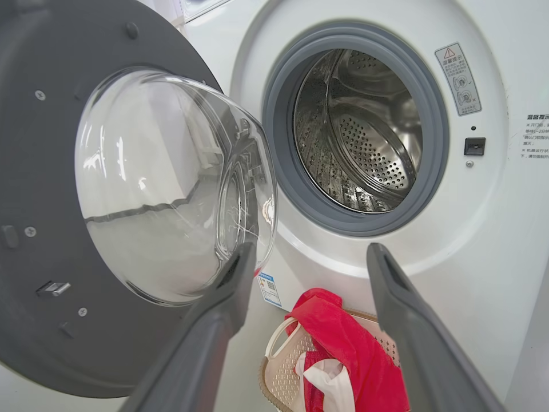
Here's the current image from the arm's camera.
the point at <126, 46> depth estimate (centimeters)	31
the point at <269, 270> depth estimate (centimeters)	73
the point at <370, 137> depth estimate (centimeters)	79
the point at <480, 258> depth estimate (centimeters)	36
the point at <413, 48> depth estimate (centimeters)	34
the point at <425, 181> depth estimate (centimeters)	39
